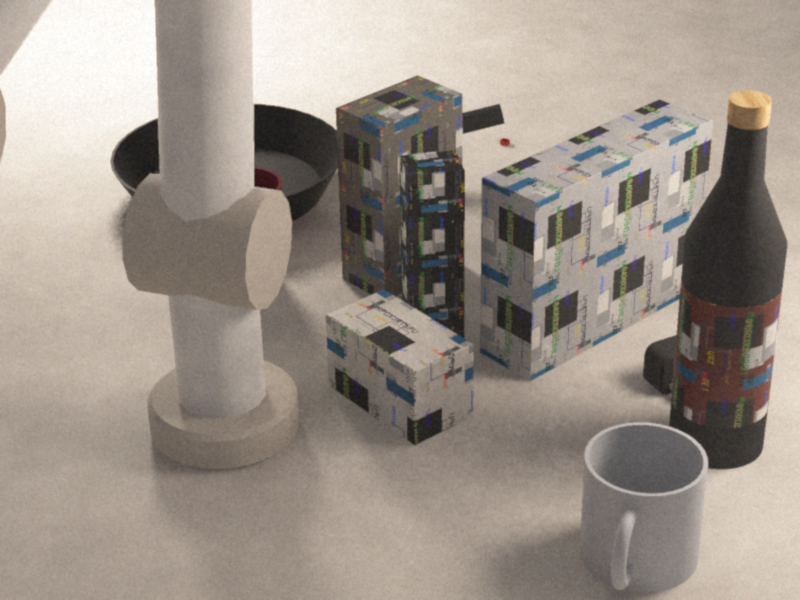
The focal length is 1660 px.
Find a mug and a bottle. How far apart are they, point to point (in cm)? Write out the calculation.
Mug: pixel (637, 523), depth ~ 115.3 cm
Bottle: pixel (731, 299), depth ~ 122.6 cm
Difference in the image plane ~ 17.5 cm
Depth difference = 122.6 - 115.3 = 7.3 cm
Straight-line distance = sqrt(difference in the image plane**2 + depth difference**2) = sqrt(17.5**2 + 7.3**2) = 19.0 cm
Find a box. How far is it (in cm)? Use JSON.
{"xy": [589, 235], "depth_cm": 139.2}
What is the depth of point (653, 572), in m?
1.175
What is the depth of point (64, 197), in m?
1.719
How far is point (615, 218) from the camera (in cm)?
140.8
